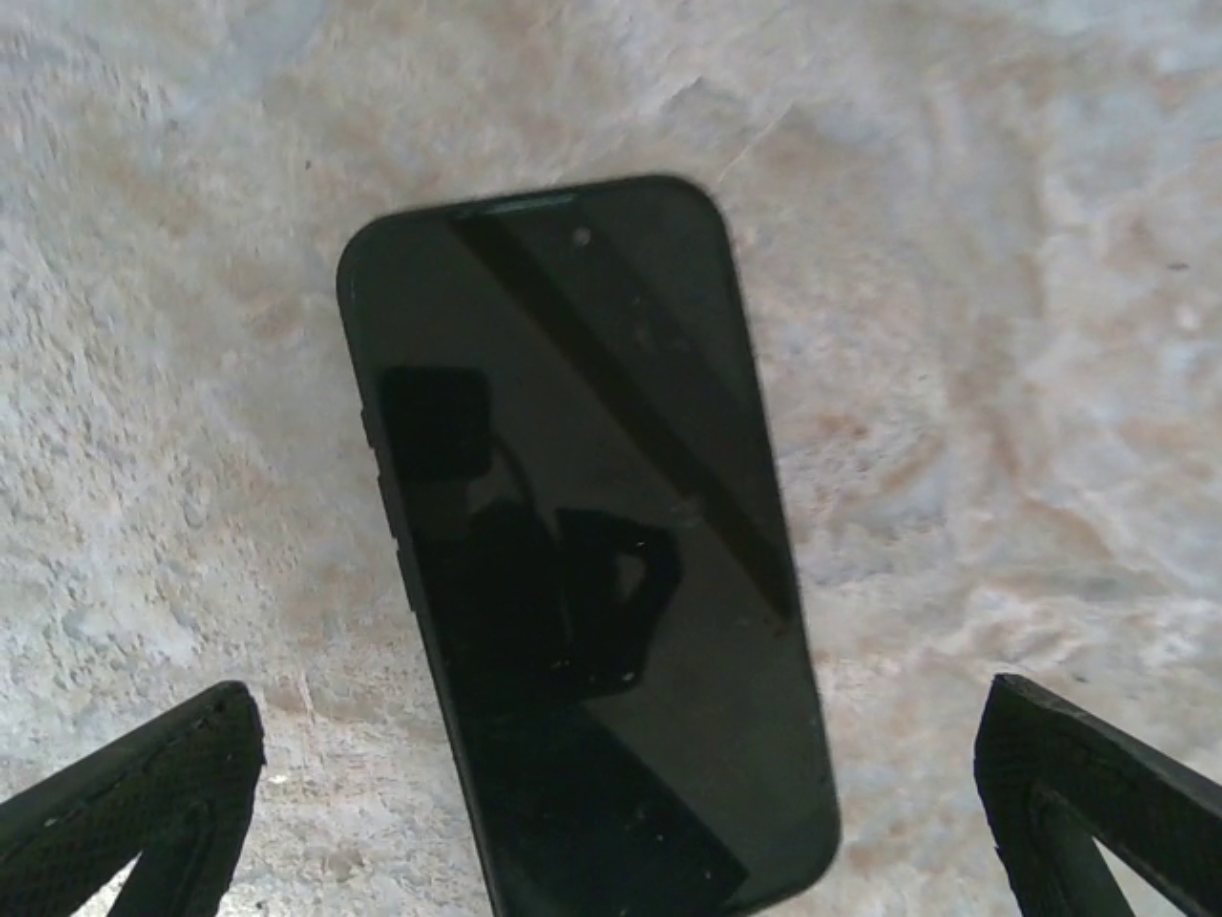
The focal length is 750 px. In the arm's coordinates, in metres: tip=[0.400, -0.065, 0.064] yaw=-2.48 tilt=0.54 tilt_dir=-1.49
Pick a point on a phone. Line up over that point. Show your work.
Phone: at (548, 342)
Going straight down, the gripper lands at: (540, 631)
Error right in the image: about 0.002 m
Error up in the image: about 0.053 m
Image right, in the arm's axes = (cos(yaw), sin(yaw)) = (cos(-2.48), sin(-2.48)) = (-0.789, -0.614)
Image up, in the arm's axes = (-sin(yaw), cos(yaw)) = (0.614, -0.789)
Move = error right * image right + error up * image up = 0.002 * (-0.789, -0.614) + 0.053 * (0.614, -0.789) = (0.031, -0.043) m
Goal = tip + move = (0.400, -0.065) + (0.031, -0.043) = (0.431, -0.108) m
Distance to move = sqrt(0.031^2 + (-0.043)^2) = 0.053 m
Lined up to begin with (within 0.02 m)? 0.053 >= 0.02, so no
